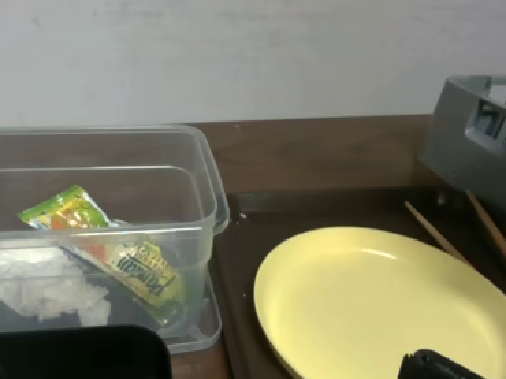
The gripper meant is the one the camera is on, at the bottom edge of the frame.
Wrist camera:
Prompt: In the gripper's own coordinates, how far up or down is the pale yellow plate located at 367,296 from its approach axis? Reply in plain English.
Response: The up/down offset of the pale yellow plate located at 367,296 from the tool axis, in the gripper's frame, is 0.128 metres down.

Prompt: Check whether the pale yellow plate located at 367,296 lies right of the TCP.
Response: yep

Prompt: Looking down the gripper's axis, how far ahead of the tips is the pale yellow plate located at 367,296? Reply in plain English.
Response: The pale yellow plate located at 367,296 is 0.207 metres ahead.

